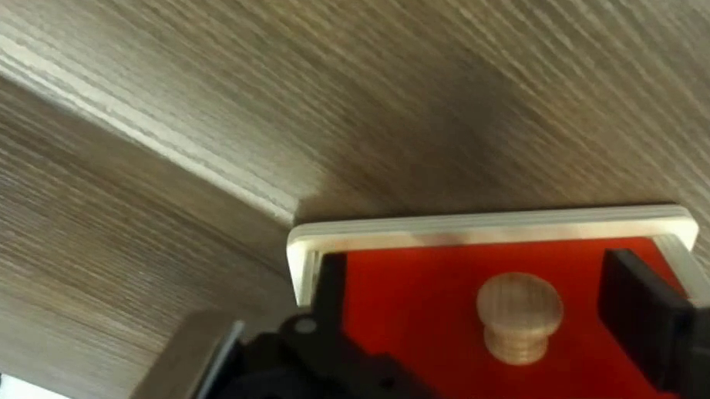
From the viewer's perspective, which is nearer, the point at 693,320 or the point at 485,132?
the point at 693,320

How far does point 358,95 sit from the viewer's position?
18.7 centimetres

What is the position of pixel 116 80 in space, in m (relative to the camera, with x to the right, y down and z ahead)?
(-0.077, -0.038, 0.188)

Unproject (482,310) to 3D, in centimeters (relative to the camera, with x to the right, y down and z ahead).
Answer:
(3.8, 3.3, 16.7)

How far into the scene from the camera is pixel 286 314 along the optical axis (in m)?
0.25

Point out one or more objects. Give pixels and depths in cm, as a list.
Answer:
- round pale-wood knob [519,309]: 16.5 cm

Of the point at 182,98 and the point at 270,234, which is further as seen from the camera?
the point at 270,234

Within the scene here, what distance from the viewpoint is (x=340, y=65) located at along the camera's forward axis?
0.18m

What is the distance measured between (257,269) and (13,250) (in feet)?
0.32

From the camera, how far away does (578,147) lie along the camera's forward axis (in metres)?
0.19

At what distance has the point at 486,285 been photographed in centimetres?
17.5

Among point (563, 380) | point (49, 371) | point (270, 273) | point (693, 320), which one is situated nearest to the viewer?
point (693, 320)

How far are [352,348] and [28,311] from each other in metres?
0.21

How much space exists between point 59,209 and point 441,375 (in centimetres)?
15.6

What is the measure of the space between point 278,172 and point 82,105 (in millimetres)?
67

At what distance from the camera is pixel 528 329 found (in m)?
0.16

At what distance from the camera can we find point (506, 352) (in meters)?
0.16

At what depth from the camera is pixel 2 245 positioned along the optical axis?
0.762 feet
